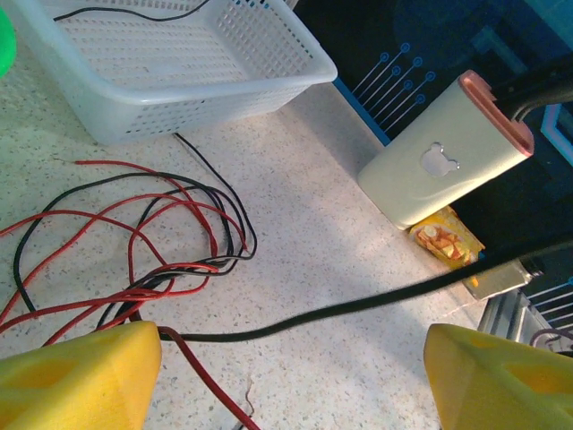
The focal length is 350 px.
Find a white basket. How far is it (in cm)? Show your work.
Pixel: (138, 78)
Edge pixels: (49, 72), (336, 72)
Apparent size = 336 − 49 = 287 px
Physical size ≈ 32.6 cm
Depth = focal length × physical size ÷ apparent size = 350 × 32.6 ÷ 287 = 39.8 cm
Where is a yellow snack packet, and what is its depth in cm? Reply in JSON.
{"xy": [440, 233], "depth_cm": 54.0}
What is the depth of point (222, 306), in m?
0.319
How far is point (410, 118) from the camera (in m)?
0.690
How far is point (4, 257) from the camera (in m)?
0.247
